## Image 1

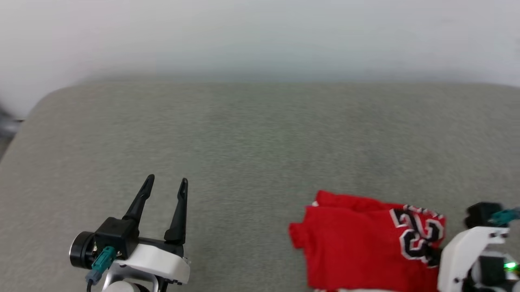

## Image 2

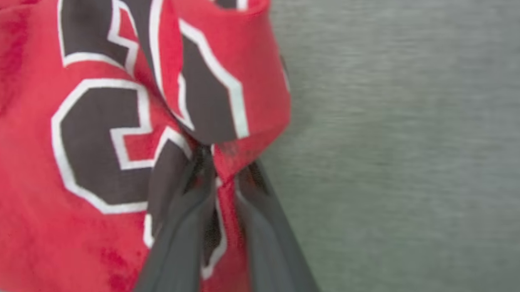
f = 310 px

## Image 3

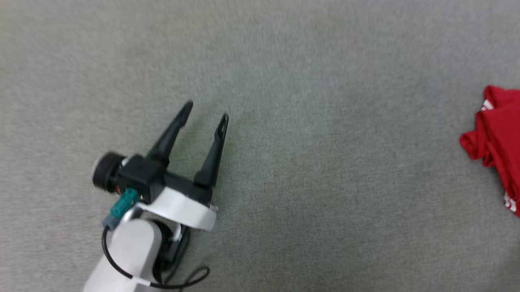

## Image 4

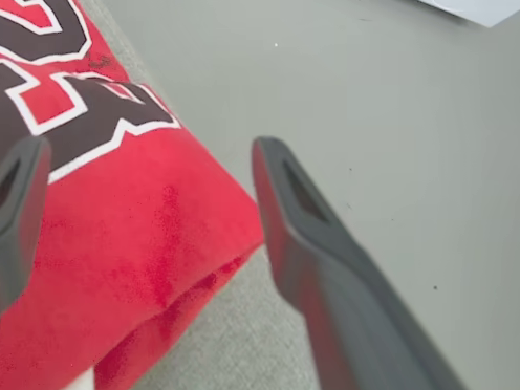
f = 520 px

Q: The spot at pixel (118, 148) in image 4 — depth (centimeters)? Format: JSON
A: {"estimate_cm": 14.9}
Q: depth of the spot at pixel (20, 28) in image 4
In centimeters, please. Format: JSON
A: {"estimate_cm": 17.1}
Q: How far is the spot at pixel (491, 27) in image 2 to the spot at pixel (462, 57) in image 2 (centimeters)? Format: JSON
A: {"estimate_cm": 1.6}
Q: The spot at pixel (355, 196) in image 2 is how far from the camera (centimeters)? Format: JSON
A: {"estimate_cm": 13.1}
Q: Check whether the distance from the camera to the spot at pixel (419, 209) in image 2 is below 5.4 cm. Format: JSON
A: {"estimate": false}
